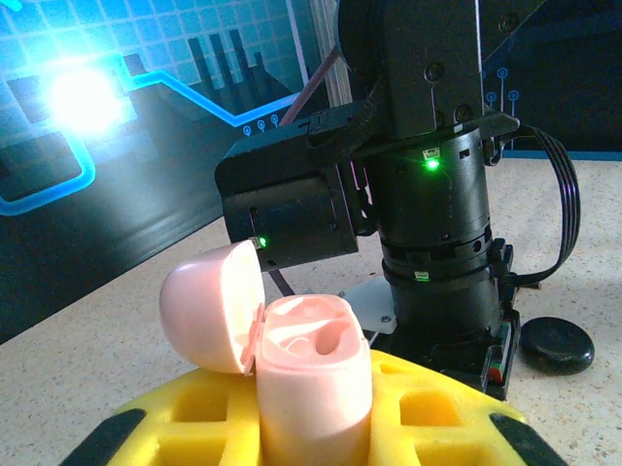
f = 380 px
**Work out how far the charging case seen at [313, 393] is from the camera's viewpoint. Tell me briefly.**
0.057 m or so.

**How much is the distance from the round flat black puck seen at [556, 345] to the charging case seen at [313, 393]? Tell me briefly.**
About 0.288 m apart.

**the round flat black puck seen at [556, 345] further from lens than the surface at [492, 40]
(Y/N)**
Y.

